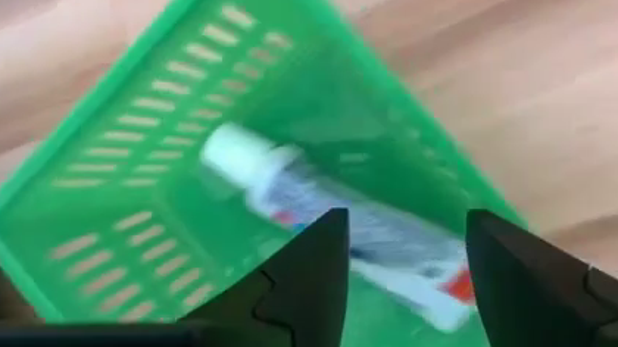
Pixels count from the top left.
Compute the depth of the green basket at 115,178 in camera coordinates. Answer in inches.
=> 6.6 in.
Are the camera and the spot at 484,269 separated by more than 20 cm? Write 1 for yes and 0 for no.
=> 0
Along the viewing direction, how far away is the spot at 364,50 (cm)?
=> 11.4 cm.
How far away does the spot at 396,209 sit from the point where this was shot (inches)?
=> 6.6 in.
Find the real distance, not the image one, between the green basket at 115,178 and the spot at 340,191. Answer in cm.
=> 7.6 cm.
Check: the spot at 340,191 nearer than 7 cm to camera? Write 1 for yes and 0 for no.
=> 0
